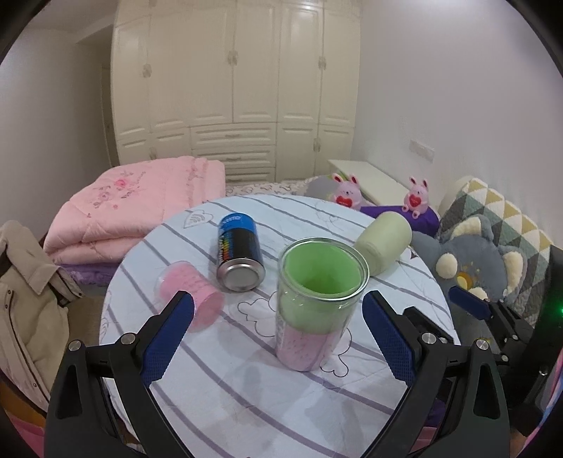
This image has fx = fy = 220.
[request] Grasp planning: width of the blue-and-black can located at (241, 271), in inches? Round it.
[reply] about 2 inches
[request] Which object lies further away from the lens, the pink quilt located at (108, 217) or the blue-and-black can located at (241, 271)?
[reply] the pink quilt
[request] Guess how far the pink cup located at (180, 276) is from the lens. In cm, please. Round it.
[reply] about 23 centimetres
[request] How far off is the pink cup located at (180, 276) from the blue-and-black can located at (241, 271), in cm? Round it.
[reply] about 8 centimetres
